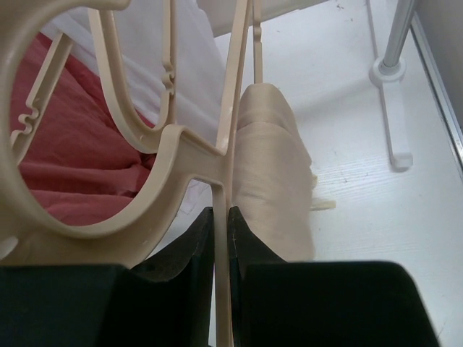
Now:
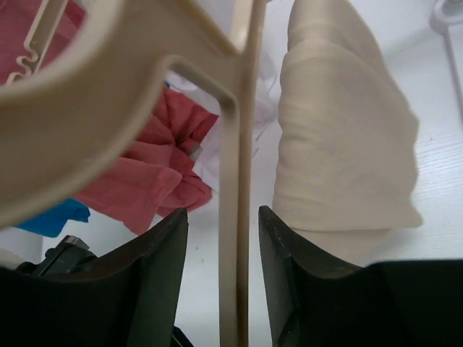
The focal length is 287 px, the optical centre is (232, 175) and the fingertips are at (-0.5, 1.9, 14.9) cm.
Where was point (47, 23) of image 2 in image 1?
[48, 80]
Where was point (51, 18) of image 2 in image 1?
[52, 74]
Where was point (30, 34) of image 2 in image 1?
[33, 91]
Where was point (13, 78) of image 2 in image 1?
[17, 135]
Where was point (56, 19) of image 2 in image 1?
[56, 75]
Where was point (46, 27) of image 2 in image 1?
[47, 83]
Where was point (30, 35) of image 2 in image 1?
[33, 92]
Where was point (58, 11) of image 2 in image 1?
[59, 67]
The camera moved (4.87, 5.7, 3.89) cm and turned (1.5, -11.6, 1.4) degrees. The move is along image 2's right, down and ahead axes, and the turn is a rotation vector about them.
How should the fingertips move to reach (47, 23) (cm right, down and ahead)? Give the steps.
In image 1: (48, 80)
Lens distortion: small
With the camera's turn undone = (48, 80) rotated by (-1.5, 11.6, -1.4) degrees = (121, 101)
Shift in y = 101 - 23 = 78 px
Pixels from centre = 101 - 175 = -74 px
Depth = (focal length * move down - pixels from centre * move ahead) / shift = (287 * 5.7 - (-74) * 3.89) / 78 = (1635.9 - (-287.86)) / 78 = 1923.76 / 78 = 24.7 cm
Right of the camera ≈ -16.2 cm
Down from the camera ≈ -13.3 cm
From the fingertips = (right, down, depth) - fingertips = (-16.2, -13.3, 24.7) - (-0.5, 1.9, 14.9) = (-15.7, -15.2, 9.8) cm
Is that point where the fingertips would close? no
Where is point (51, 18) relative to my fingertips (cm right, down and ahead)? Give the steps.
In image 1: (52, 74)
Lens distortion: small
With the camera's turn undone = (52, 74) rotated by (-1.5, 11.6, -1.4) degrees = (124, 95)
Shift in y = 95 - 18 = 77 px
Pixels from centre = 95 - 175 = -80 px
Depth = (focal length * move down - pixels from centre * move ahead) / shift = (287 * 5.7 - (-80) * 3.89) / 77 = (1635.9 - (-311.2)) / 77 = 1947.1 / 77 = 25.3 cm
Right of the camera ≈ -16.3 cm
Down from the camera ≈ -14.1 cm
From the fingertips = (right, down, depth) - fingertips = (-16.3, -14.1, 25.3) - (-0.5, 1.9, 14.9) = (-15.8, -16.0, 10.4) cm
Is that point where the fingertips would close? no
